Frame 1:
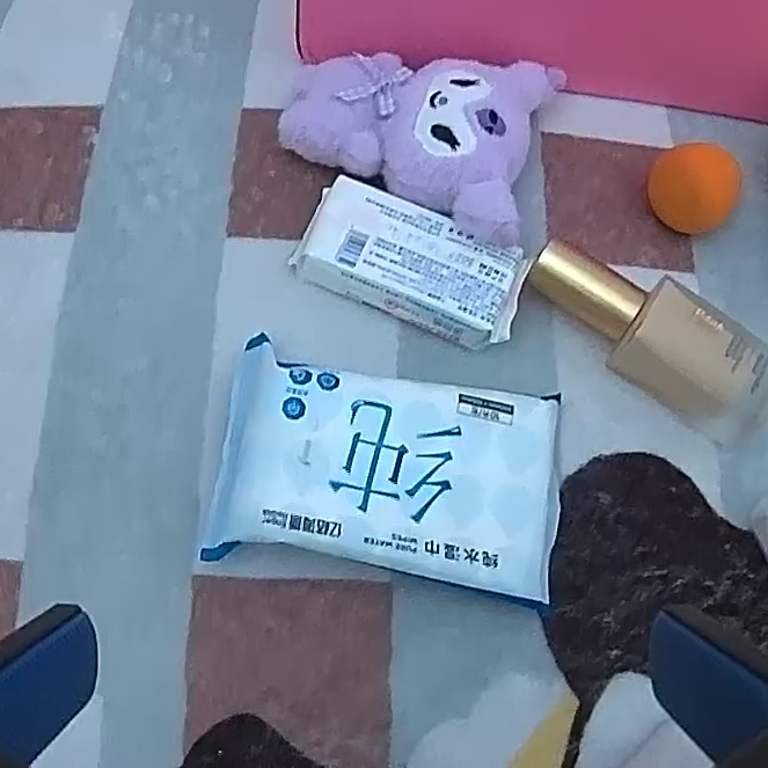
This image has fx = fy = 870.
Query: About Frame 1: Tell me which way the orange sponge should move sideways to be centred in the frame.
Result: left
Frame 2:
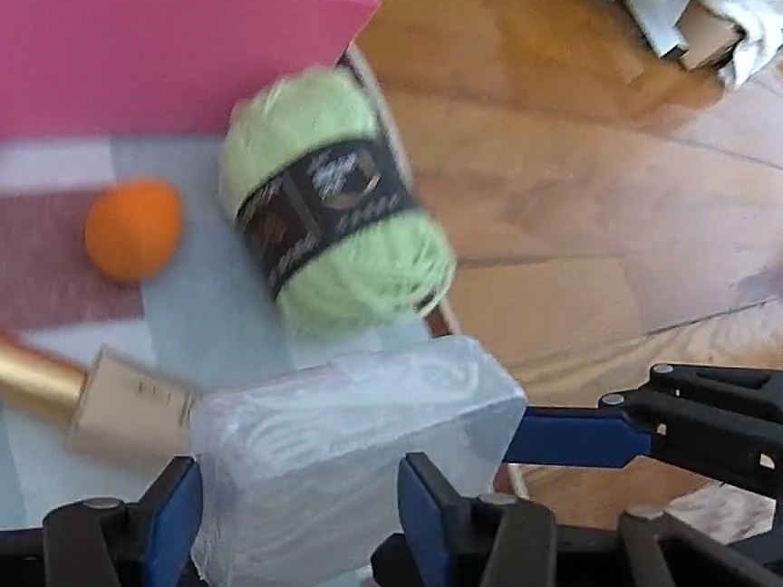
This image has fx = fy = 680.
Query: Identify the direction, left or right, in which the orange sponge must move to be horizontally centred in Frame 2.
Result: right
